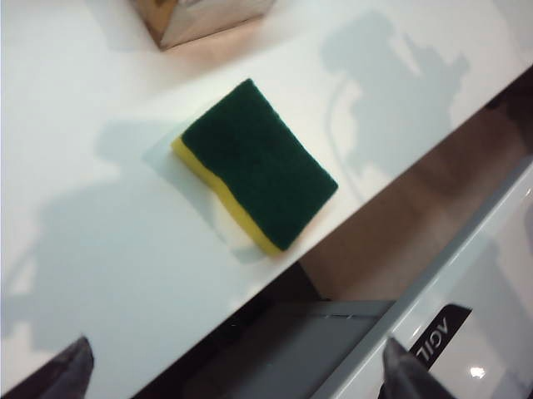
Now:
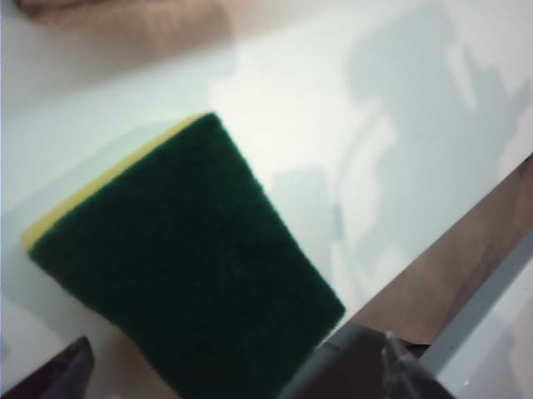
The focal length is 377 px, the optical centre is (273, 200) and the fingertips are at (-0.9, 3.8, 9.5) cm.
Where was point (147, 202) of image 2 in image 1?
[225, 119]
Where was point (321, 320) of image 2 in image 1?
[325, 190]
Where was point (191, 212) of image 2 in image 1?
[245, 124]
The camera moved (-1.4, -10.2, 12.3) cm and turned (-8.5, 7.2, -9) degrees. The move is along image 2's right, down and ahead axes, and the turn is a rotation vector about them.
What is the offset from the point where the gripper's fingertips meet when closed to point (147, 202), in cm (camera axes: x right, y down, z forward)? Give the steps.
Match in image 1: (225, 119)
Lens distortion: small
Corrected for the turn = (225, 119) rotated by (8.5, -7.2, 9) degrees = (191, 45)
Shift in y = 45 - 202 = -157 px
Pixels from centre = 45 - 200 = -155 px
Depth = (focal length * move down - pixels from centre * move ahead) / shift = (377 * (-10.2) - (-155) * 12.3) / (-157) = (-3845.4 - (-1906.5)) / (-157) = -1938.9 / (-157) = 12.3 cm
Right of the camera = (x - centre x) * depth / focal length = (147 - 273) * 12.3 / 377 = -4.1 cm
Down from the camera = (y - centre y) * depth / focal length = (202 - 200) * 12.3 / 377 = 0.1 cm
From the fingertips = (right, down, depth) - fingertips = (-4.1, 0.1, 12.3) - (-0.9, 3.8, 9.5) = (-3.2, -3.7, 2.8) cm
Is that point where the fingertips would close? no
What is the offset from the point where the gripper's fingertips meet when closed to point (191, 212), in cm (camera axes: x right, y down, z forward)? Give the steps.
Match in image 1: (245, 124)
Lens distortion: small
Corrected for the turn = (245, 124) rotated by (8.5, -7.2, 9) degrees = (212, 54)
Shift in y = 54 - 212 = -158 px
Pixels from centre = 54 - 200 = -146 px
Depth = (focal length * move down - pixels from centre * move ahead) / shift = (377 * (-10.2) - (-146) * 12.3) / (-158) = (-3845.4 - (-1795.8)) / (-158) = -2049.6 / (-158) = 13.0 cm
Right of the camera = (x - centre x) * depth / focal length = (191 - 273) * 13.0 / 377 = -2.8 cm
Down from the camera = (y - centre y) * depth / focal length = (212 - 200) * 13.0 / 377 = 0.4 cm
From the fingertips = (right, down, depth) - fingertips = (-2.8, 0.4, 13.0) - (-0.9, 3.8, 9.5) = (-1.9, -3.4, 3.5) cm
Is that point where the fingertips would close? no
